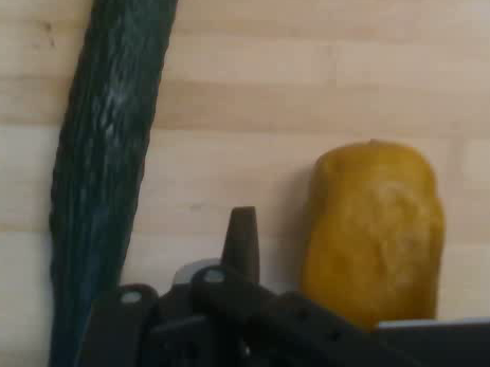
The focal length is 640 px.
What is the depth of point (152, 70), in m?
0.251
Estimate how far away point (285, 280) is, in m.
0.256
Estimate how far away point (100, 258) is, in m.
0.233
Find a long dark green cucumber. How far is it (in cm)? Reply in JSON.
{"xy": [104, 136], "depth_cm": 23.8}
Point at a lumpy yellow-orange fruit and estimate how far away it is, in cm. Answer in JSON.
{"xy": [377, 234], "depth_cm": 20.3}
